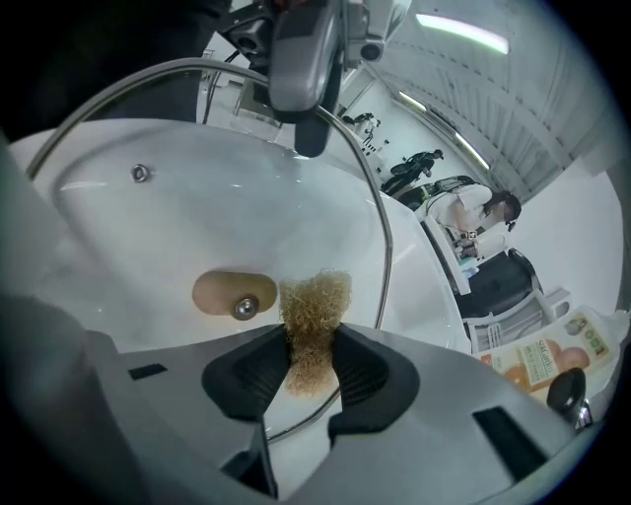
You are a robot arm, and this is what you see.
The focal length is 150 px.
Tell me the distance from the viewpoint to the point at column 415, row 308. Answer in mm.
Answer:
It's 268 mm away.
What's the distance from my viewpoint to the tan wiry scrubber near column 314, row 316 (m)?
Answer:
About 0.10 m from the camera.
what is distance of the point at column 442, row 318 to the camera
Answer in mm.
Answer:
Its depth is about 230 mm.
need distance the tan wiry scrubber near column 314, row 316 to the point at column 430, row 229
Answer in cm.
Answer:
It's about 93 cm.
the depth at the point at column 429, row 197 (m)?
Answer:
Looks like 1.20 m.
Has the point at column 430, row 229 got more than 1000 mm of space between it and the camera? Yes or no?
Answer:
no
